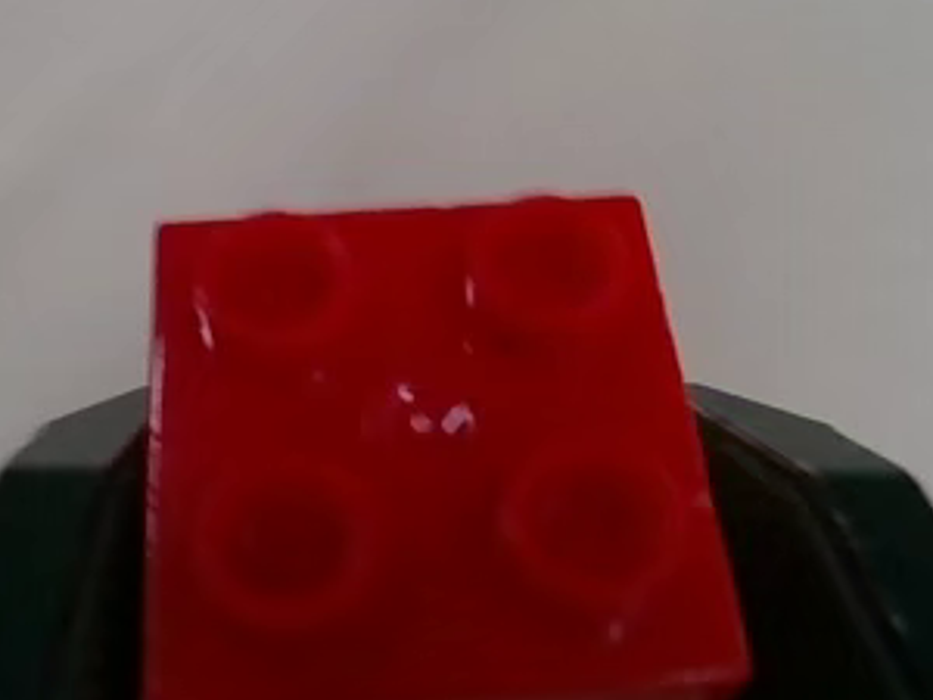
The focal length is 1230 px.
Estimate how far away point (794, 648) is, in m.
0.07
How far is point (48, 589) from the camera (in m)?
0.07
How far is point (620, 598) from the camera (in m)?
0.07
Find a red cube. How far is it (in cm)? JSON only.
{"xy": [440, 586], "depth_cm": 7.0}
